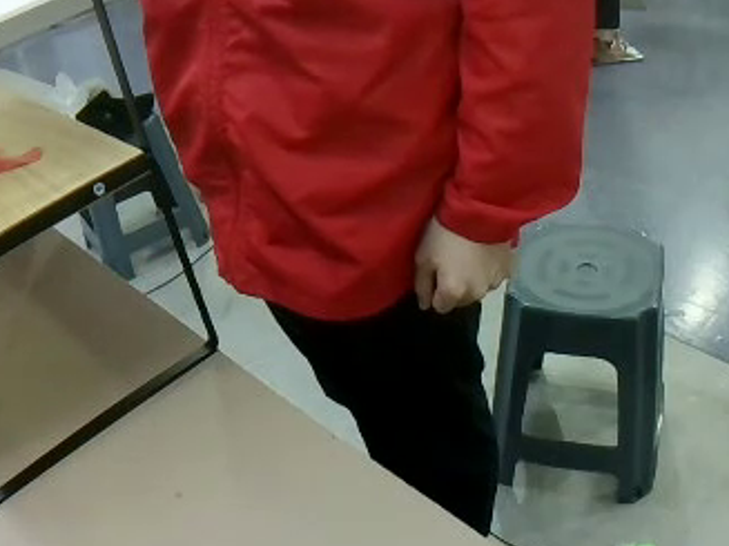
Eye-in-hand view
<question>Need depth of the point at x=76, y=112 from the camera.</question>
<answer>207.4 centimeters</answer>
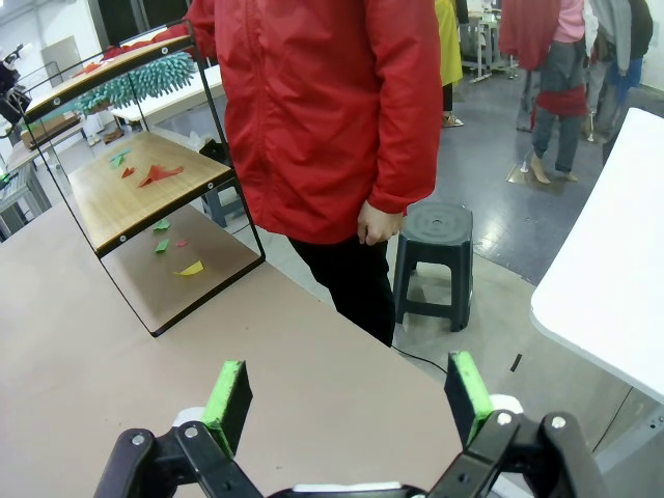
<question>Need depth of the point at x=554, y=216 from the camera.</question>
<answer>188.9 centimeters</answer>
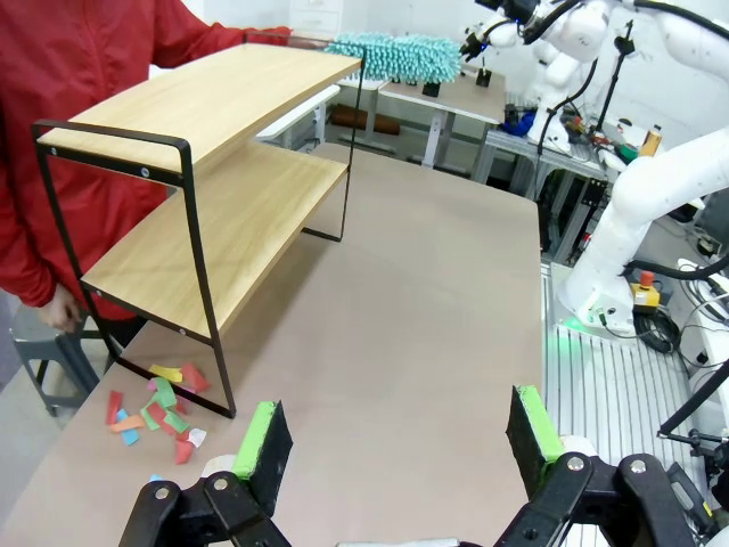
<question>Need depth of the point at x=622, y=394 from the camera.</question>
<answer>75.8 centimeters</answer>
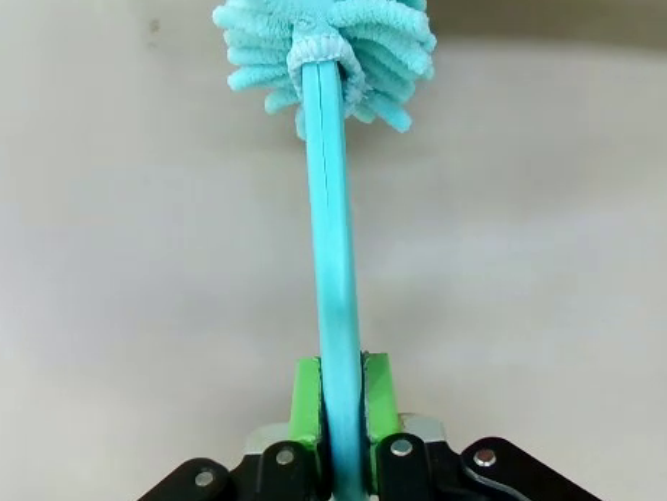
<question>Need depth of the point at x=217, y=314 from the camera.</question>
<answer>24.0 centimeters</answer>
